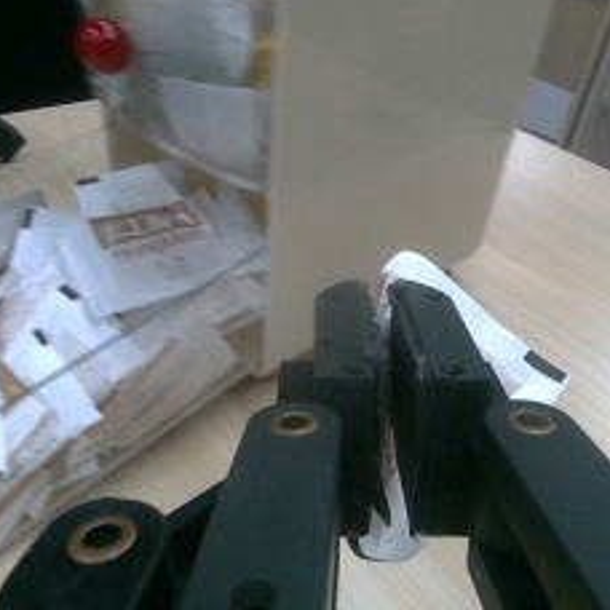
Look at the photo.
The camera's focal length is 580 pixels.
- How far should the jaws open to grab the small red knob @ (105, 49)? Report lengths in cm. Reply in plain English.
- About 1.8 cm across.
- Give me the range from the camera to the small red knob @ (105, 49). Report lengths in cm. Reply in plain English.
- Close to 18.5 cm.
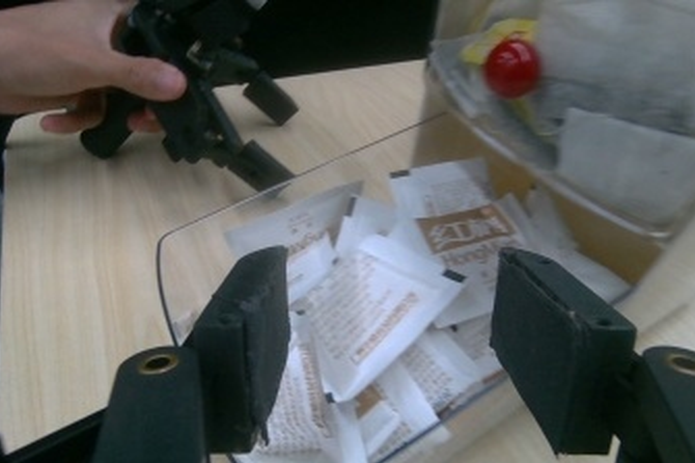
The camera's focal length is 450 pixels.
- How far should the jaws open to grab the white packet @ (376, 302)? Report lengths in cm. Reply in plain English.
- About 3.8 cm across.
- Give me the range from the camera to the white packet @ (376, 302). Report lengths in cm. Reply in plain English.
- Close to 17.1 cm.
